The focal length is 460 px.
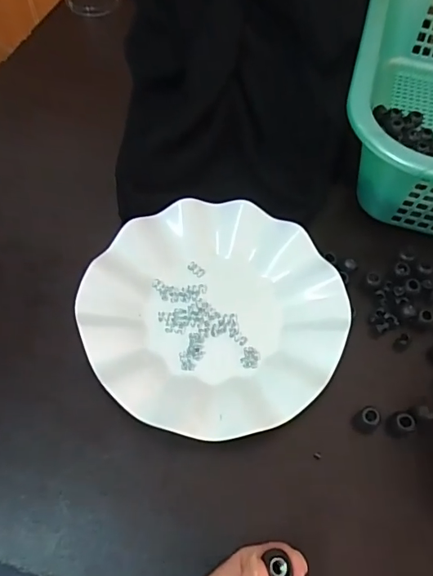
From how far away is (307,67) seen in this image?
1.179 feet

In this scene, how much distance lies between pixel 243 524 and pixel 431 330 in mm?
203

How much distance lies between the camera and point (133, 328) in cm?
34.0

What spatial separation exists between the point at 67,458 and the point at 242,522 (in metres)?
0.12

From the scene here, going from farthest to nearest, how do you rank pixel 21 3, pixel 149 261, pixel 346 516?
pixel 21 3, pixel 149 261, pixel 346 516

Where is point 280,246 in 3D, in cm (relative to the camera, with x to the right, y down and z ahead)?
(5.1, -3.3, 36.8)

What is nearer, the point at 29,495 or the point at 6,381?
the point at 29,495

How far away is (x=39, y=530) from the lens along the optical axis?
10.99 inches

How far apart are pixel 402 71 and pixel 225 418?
1.372 ft

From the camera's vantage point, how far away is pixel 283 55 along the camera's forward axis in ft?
1.18

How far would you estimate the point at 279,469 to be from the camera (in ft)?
0.99

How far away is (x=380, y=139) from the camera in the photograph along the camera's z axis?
31.0 centimetres

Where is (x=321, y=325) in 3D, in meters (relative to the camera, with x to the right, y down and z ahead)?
(0.077, 0.027, 0.337)

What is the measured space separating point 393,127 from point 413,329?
0.626 feet

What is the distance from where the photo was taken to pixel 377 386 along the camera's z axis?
1.102 feet

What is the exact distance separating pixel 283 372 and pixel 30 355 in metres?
0.18

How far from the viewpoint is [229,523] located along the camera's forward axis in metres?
0.29

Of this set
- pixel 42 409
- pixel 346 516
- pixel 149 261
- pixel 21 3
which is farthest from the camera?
pixel 21 3

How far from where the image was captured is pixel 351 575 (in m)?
0.28

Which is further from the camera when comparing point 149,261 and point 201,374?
point 149,261

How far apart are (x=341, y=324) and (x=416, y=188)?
0.376 ft

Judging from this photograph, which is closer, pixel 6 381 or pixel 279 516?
pixel 279 516

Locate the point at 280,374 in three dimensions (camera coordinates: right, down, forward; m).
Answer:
(0.045, 0.061, 0.322)
